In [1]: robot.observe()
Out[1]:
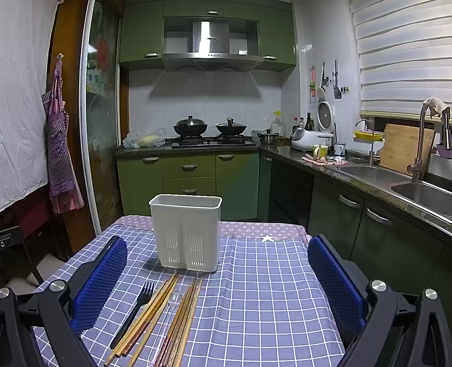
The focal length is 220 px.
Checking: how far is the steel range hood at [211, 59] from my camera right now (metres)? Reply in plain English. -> Seen from the camera, the steel range hood at [211, 59] lies at a depth of 1.78 m.
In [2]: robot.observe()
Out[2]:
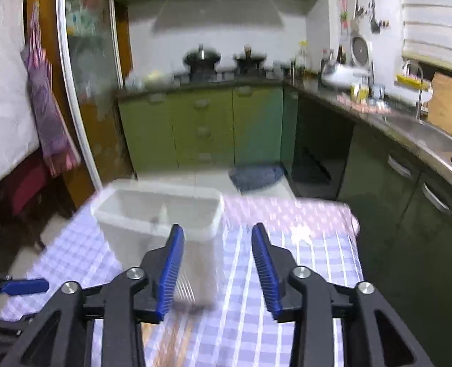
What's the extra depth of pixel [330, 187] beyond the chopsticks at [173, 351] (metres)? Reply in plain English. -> How much farther pixel [330, 187] is than the chopsticks at [173, 351] from the camera: 0.87 m.
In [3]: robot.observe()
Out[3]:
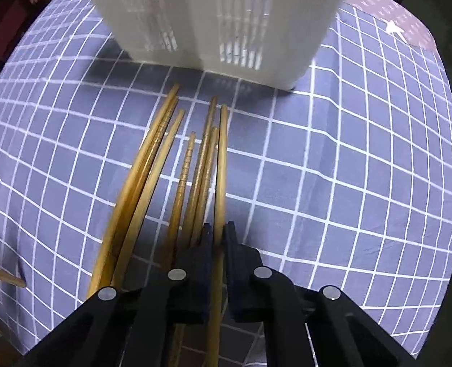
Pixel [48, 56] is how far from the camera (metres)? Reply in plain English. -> The estimated depth of pixel [48, 56] from the camera is 0.15 m.
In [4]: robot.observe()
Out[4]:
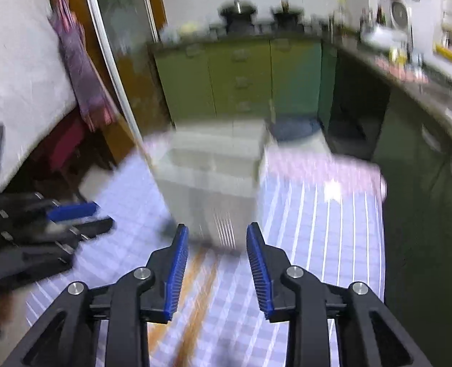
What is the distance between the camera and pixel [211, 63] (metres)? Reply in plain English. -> Relative to the camera, pixel [211, 63] sits at a depth of 1.48 m.
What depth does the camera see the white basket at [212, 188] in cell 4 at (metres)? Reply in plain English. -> Measured from the camera, the white basket at [212, 188] in cell 4 is 0.23 m away.
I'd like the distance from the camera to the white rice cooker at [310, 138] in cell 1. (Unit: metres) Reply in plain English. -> The scene depth at the white rice cooker at [310, 138] in cell 1 is 1.59 m.
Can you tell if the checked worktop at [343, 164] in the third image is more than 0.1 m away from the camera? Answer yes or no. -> yes
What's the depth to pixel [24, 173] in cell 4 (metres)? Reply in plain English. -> Along the camera's viewing axis, pixel [24, 173] in cell 4 is 1.06 m out.
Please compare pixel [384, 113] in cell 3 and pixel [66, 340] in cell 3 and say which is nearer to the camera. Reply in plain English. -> In the depth comparison of pixel [384, 113] in cell 3 and pixel [66, 340] in cell 3, the closer one is pixel [66, 340] in cell 3.
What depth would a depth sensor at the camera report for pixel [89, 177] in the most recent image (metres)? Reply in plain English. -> Along the camera's viewing axis, pixel [89, 177] in the most recent image is 1.67 m out.
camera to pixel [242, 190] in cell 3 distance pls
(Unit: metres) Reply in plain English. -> The distance from the camera to pixel [242, 190] in cell 3 is 0.13 m.
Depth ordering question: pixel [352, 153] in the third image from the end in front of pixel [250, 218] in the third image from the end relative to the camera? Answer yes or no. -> no
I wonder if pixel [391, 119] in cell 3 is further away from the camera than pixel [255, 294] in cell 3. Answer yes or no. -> yes
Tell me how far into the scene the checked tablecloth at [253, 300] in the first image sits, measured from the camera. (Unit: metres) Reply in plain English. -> Measured from the camera, the checked tablecloth at [253, 300] in the first image is 0.38 m away.
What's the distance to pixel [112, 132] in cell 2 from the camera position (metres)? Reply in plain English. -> Measured from the camera, pixel [112, 132] in cell 2 is 1.46 m away.
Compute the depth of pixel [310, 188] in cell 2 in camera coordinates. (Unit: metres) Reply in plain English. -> Relative to the camera, pixel [310, 188] in cell 2 sits at a depth of 1.35 m.
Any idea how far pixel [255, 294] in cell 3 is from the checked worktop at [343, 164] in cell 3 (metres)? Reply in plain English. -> Straight-line distance, pixel [255, 294] in cell 3 to the checked worktop at [343, 164] in cell 3: 0.10 m.
